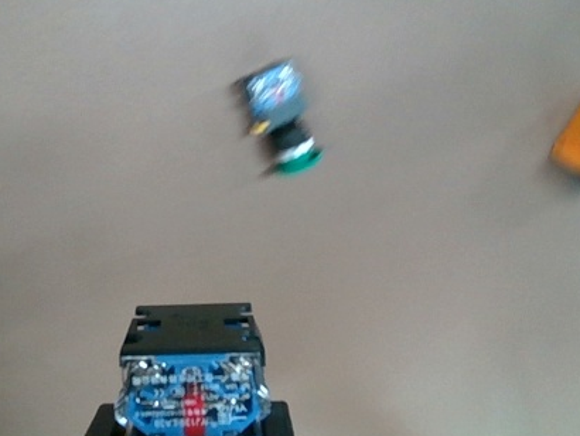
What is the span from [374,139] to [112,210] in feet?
0.715

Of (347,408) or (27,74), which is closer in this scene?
(27,74)

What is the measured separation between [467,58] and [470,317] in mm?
249

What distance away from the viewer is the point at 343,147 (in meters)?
0.453

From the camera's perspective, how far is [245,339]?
0.138m

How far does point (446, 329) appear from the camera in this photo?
55.5 cm

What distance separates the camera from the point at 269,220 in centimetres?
44.6

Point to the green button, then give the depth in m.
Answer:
[279,118], 0.394 m

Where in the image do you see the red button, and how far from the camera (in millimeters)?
(194, 399), 126 millimeters

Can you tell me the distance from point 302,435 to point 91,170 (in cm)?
32.3

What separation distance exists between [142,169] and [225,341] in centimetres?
28.5

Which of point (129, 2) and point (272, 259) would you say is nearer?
point (129, 2)

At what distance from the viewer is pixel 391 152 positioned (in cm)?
47.1

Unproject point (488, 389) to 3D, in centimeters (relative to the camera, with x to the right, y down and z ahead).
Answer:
(21.0, 18.4, 60.4)

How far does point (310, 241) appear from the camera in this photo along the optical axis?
0.466 m

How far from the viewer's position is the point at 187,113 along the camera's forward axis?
39.6cm

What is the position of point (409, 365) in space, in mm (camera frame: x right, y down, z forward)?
(116, 146, 551)

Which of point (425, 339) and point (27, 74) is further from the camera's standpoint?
point (425, 339)

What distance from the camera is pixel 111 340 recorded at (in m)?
0.422
